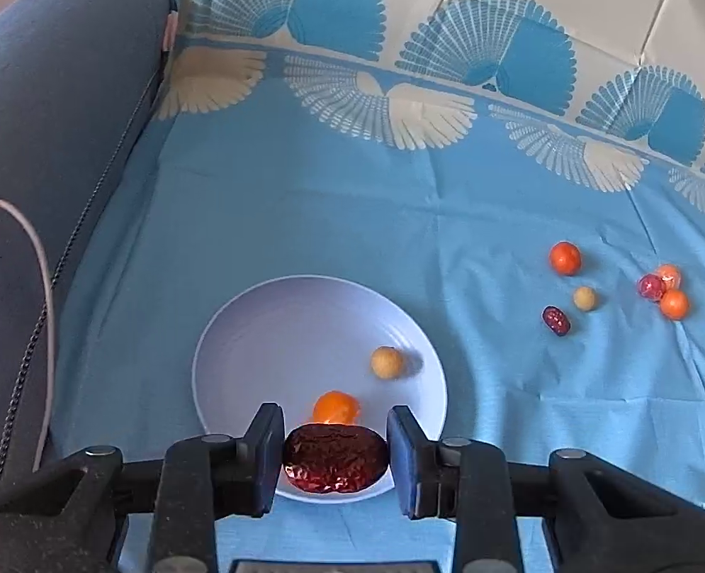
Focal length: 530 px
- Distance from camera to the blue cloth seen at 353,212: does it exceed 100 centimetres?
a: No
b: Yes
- a
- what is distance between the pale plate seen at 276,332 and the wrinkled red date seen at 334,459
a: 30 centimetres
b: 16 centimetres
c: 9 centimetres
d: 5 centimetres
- a
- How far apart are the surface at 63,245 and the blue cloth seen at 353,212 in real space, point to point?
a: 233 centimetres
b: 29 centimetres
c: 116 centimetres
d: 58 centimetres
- b
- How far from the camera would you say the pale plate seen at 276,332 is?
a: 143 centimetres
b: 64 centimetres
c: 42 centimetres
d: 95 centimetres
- c
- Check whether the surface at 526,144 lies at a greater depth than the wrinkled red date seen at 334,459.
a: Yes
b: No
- a
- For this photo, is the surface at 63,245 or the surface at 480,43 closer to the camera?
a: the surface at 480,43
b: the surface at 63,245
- b
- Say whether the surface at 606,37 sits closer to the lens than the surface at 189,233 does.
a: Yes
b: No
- b
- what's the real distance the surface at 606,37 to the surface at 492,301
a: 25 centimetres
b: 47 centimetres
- b
